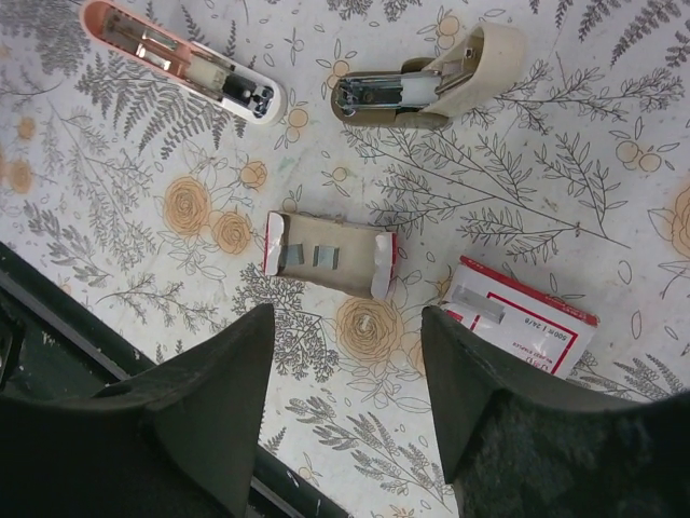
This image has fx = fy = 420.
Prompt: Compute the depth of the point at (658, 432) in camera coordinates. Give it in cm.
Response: 3.9

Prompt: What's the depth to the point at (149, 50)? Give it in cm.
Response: 23.2

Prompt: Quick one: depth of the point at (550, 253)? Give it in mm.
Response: 203

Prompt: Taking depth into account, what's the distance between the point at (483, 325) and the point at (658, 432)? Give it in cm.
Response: 16.7

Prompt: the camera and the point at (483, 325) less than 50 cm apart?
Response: yes

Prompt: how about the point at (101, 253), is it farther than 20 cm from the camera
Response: yes

